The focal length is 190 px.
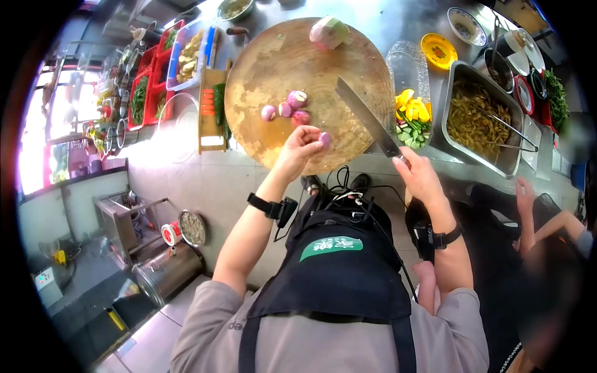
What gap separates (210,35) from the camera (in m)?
0.470

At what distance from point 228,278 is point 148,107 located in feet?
2.909

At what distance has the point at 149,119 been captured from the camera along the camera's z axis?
2.042 feet

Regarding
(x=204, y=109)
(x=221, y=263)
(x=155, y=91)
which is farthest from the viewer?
(x=155, y=91)

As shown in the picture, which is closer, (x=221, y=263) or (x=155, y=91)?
(x=221, y=263)

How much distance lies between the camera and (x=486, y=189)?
1168mm

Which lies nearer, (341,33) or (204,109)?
(341,33)

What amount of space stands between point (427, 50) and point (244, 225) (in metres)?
0.732

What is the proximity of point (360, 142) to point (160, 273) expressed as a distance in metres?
1.994

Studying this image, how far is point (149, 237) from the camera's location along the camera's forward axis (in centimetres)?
183.3

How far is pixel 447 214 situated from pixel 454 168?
1337 mm

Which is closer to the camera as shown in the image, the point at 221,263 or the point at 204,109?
the point at 221,263

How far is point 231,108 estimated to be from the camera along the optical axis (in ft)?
1.626

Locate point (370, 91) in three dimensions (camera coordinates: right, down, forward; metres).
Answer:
(0.154, -0.241, 0.424)

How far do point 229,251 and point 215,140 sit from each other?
406mm

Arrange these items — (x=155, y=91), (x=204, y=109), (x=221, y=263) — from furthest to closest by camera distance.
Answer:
(x=155, y=91), (x=204, y=109), (x=221, y=263)

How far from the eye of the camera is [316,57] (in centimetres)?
43.0

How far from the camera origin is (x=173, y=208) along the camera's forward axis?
1780 millimetres

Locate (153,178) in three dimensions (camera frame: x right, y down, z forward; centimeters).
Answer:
(-196.6, -9.5, 181.0)

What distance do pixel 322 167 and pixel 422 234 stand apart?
29.5cm

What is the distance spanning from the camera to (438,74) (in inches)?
17.05

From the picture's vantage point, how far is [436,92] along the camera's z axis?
18.09 inches

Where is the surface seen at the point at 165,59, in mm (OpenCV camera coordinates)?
(-727, -643, 592)
